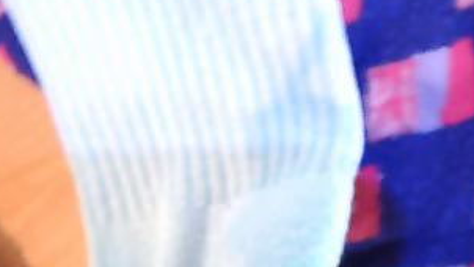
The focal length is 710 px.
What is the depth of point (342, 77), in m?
0.134
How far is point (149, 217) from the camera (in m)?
0.148
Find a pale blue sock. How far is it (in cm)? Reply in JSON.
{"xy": [185, 102], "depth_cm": 14.1}
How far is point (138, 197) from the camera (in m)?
0.147
